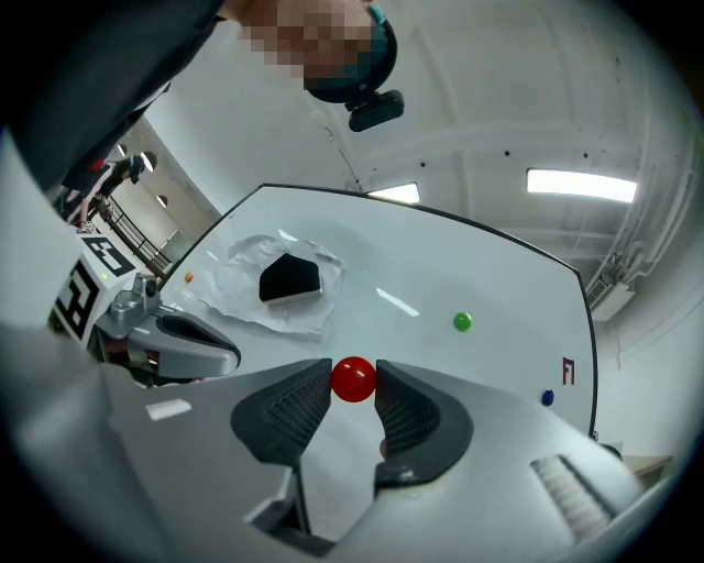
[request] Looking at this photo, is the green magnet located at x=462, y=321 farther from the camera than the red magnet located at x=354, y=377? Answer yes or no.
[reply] yes
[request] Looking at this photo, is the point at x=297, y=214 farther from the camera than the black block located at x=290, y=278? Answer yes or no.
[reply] yes
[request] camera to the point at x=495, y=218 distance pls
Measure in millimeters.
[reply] approximately 1941 mm
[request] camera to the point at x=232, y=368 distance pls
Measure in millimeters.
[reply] approximately 128 mm
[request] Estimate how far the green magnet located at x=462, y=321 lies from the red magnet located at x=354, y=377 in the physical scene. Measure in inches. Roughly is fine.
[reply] approximately 9 in
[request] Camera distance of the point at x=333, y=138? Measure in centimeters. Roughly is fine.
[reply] approximately 157 cm
